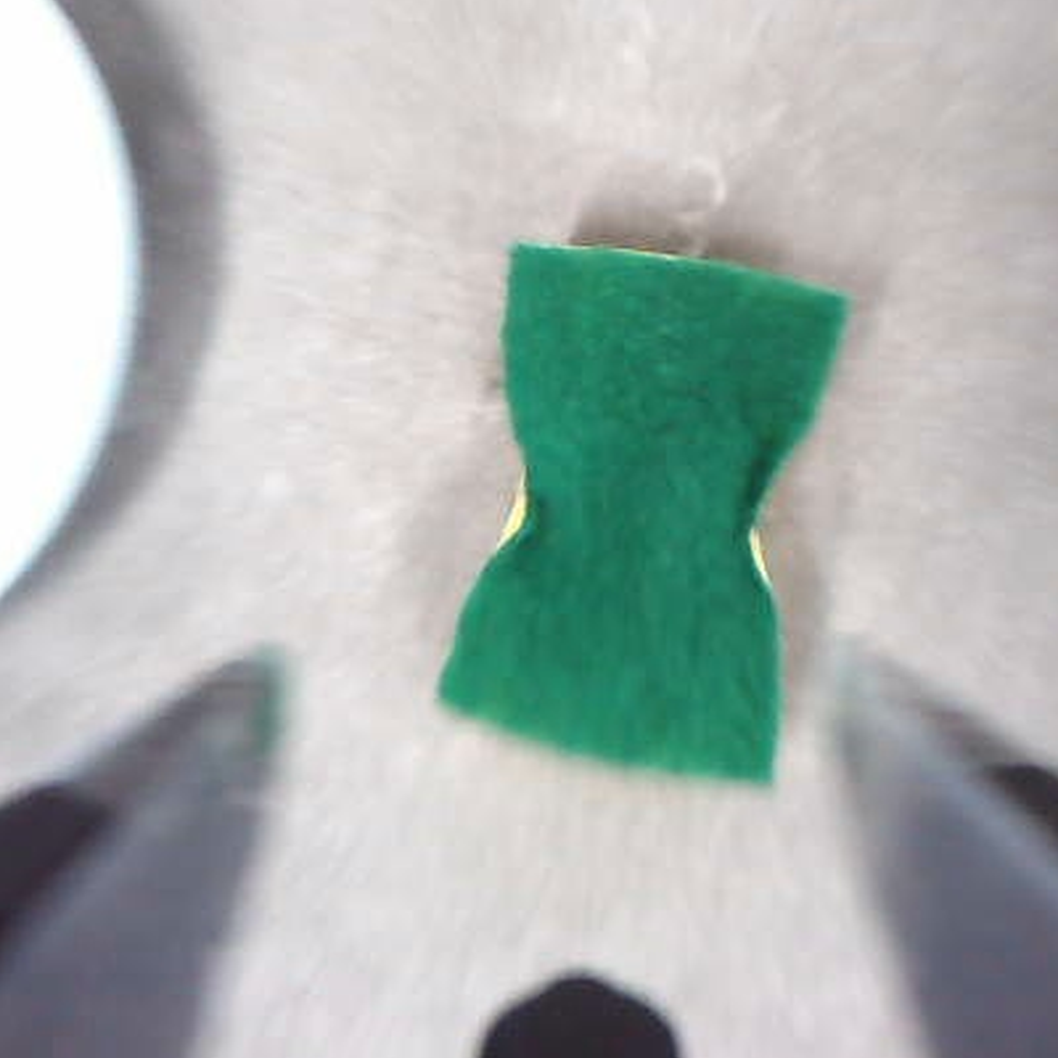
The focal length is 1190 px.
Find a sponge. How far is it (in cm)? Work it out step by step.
Location: (554, 696)
Edge pixels: (601, 761), (680, 257)
Size in the image = √((680 - 601)² + (761 - 257)²) = 510 px
True size ≈ 9.7 cm
Depth = focal length × true size / size in the image = 1190 × 9.7 / 510 = 22.6 cm
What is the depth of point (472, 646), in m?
0.230
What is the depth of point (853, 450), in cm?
25.7
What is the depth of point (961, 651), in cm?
25.2
